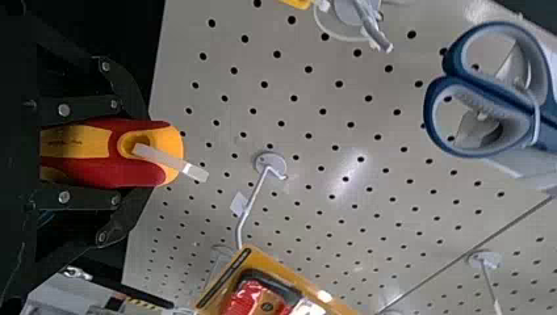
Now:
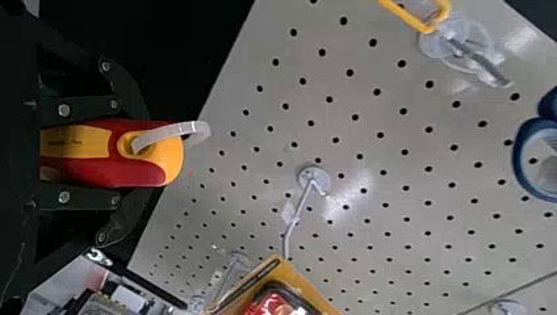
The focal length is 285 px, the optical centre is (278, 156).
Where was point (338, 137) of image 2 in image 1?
[282, 120]
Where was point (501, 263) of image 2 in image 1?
[468, 216]
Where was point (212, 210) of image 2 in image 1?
[184, 210]
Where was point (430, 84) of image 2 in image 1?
[358, 53]
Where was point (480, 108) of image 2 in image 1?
[412, 68]
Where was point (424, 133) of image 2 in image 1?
[365, 102]
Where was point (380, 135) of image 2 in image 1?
[323, 112]
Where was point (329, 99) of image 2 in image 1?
[263, 84]
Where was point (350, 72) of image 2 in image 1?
[277, 54]
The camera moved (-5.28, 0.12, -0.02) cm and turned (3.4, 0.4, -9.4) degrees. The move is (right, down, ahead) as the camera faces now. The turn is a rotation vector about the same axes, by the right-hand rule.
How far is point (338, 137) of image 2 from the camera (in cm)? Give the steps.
Match in image 1: (282, 120)
Lens distortion: small
Corrected for the turn = (282, 120) rotated by (-3.4, -0.4, 9.4) degrees = (284, 138)
Shift in x = 284 - 338 = -54 px
Pixels from centre = 284 - 278 = 6 px
Depth = (focal length * move right - pixels from centre * move ahead) / shift = (285 * (-5.28) - 6 * (-0.02)) / (-54) = (-1504.8 - (-0.12)) / (-54) = -1504.68 / (-54) = 27.9 cm
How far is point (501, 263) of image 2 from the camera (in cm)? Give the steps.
Match in image 1: (468, 216)
Lens distortion: small
Corrected for the turn = (468, 216) rotated by (-3.4, -0.4, 9.4) degrees = (455, 264)
Shift in x = 455 - 501 = -46 px
Pixels from centre = 455 - 278 = 177 px
Depth = (focal length * move right - pixels from centre * move ahead) / shift = (285 * (-5.28) - 177 * (-0.02)) / (-46) = (-1504.8 - (-3.54)) / (-46) = -1501.26 / (-46) = 32.6 cm
